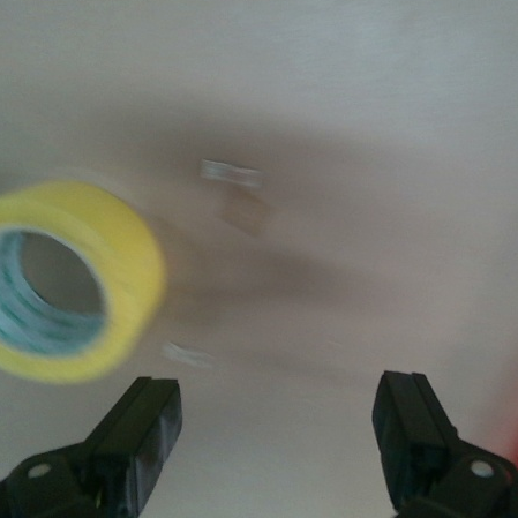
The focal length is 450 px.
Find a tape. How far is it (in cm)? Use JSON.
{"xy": [34, 339], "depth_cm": 26.2}
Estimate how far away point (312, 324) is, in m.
0.297
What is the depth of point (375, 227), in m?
0.275
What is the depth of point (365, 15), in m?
0.238
